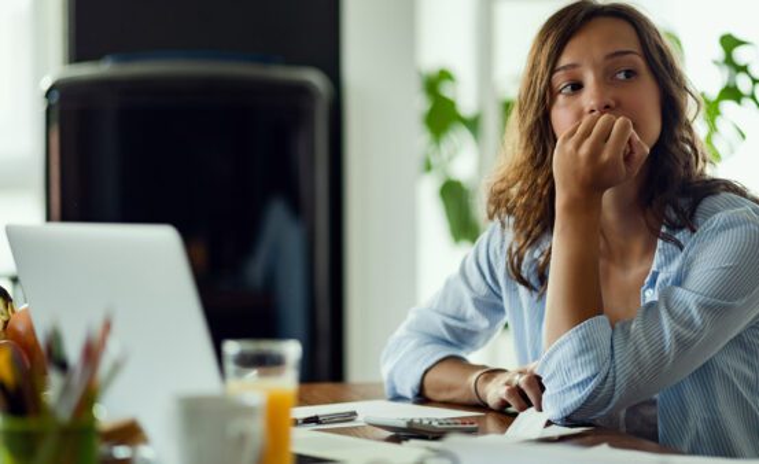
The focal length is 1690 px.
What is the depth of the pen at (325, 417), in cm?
249.1
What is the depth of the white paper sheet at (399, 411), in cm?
262.9
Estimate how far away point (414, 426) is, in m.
2.373
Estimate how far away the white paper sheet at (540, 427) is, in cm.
242.9
